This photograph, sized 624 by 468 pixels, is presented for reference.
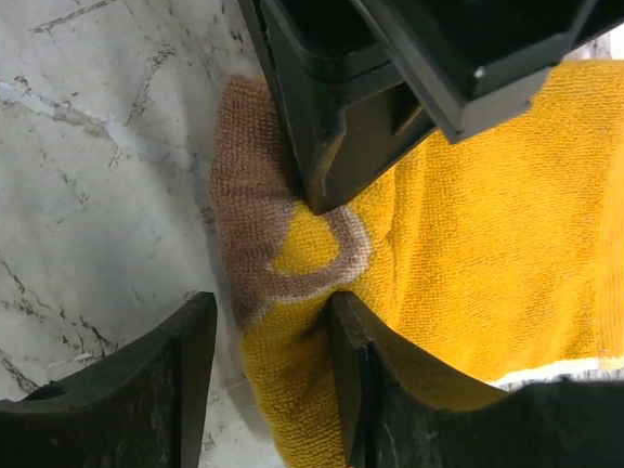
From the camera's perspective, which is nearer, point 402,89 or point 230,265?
point 402,89

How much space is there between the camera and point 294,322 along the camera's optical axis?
0.138m

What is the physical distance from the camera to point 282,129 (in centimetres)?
12.3

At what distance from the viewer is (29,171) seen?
0.402 ft

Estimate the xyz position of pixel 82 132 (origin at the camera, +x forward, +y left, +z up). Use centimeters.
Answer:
(12.6, 6.3, 2.8)

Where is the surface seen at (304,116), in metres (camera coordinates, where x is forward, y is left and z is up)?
(0.077, 0.001, 0.019)

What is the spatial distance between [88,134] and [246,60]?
2.01 inches

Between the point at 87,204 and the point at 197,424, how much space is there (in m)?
0.068

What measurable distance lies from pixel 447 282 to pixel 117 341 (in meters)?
0.116

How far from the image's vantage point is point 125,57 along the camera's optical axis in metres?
0.127

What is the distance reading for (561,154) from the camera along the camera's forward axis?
180 mm

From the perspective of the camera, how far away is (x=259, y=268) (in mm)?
135

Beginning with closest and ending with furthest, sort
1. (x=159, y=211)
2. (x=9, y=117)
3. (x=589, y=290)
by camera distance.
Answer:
(x=9, y=117), (x=159, y=211), (x=589, y=290)

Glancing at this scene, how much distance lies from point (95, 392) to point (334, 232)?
0.270 ft

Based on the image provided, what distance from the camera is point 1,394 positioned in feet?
0.427

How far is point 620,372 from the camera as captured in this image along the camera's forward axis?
267mm

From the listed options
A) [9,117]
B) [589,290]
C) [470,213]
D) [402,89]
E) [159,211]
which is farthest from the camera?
[589,290]

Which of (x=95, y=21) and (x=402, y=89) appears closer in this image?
(x=402, y=89)

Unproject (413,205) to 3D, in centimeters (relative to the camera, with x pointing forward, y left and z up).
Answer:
(16.4, -3.5, 1.0)

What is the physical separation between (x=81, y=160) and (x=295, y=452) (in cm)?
10.7

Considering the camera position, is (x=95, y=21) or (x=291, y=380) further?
(x=291, y=380)

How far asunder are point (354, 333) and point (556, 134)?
12.4cm

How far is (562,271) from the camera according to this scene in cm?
19.6
